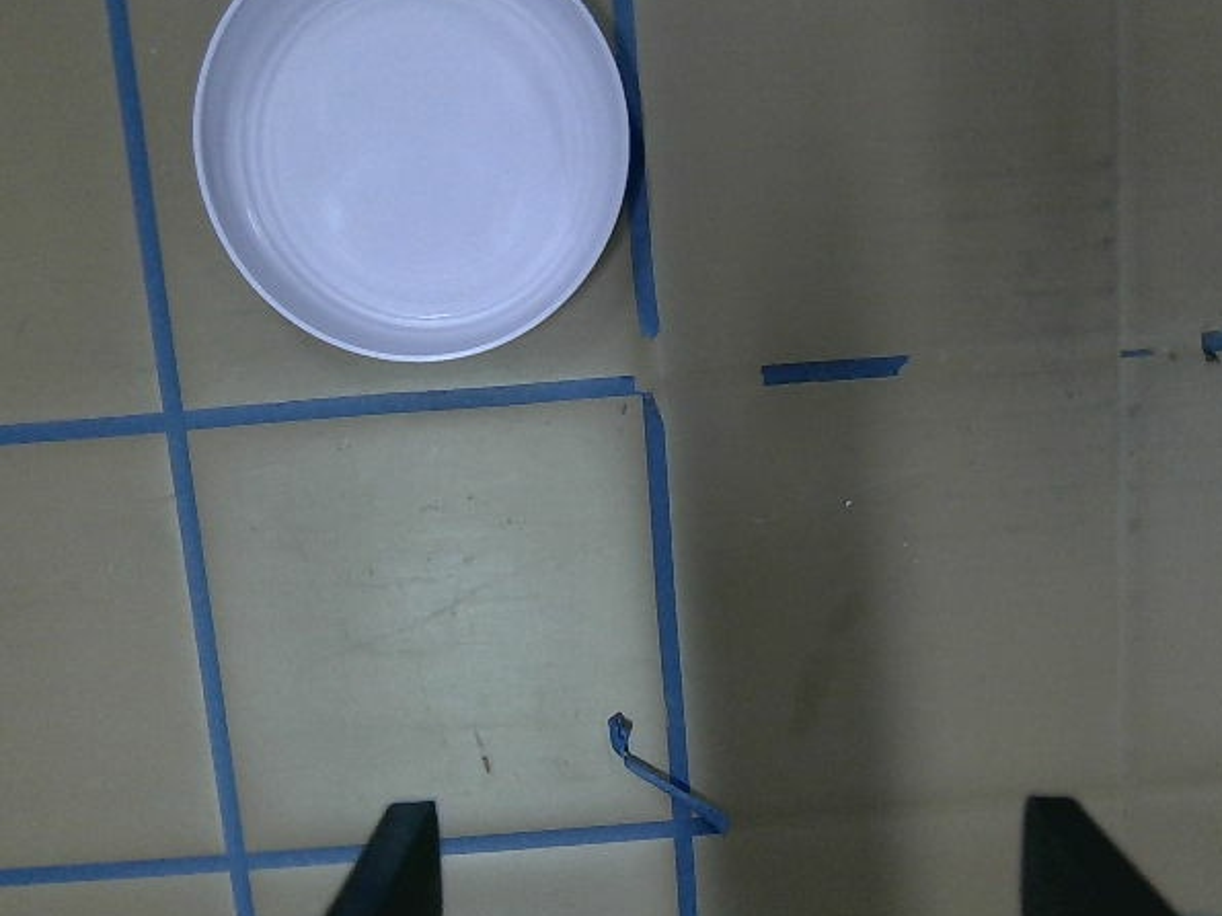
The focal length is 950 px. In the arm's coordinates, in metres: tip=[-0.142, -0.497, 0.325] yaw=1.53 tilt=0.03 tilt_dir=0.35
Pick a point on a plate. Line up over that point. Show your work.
Plate: pixel (413, 134)
Spot straight below the gripper: (679, 491)
Error right in the picture ≈ -0.126 m
Error up in the picture ≈ 0.175 m
Picture right, in the arm's axes = (cos(yaw), sin(yaw)) = (cos(1.53), sin(1.53)) = (0.041, 0.999)
Picture up, in the arm's axes = (-sin(yaw), cos(yaw)) = (-0.999, 0.041)
Move = error right × picture right + error up × picture up = -0.126 × (0.041, 0.999) + 0.175 × (-0.999, 0.041) = (-0.180, -0.119) m
Target = tip + move = (-0.142, -0.497) + (-0.180, -0.119) = (-0.322, -0.616) m
Distance to move = √((-0.180)² + (-0.119)²) = 0.216 m
Lined up already (within 0.02 m)? 0.216 ≥ 0.02, so no
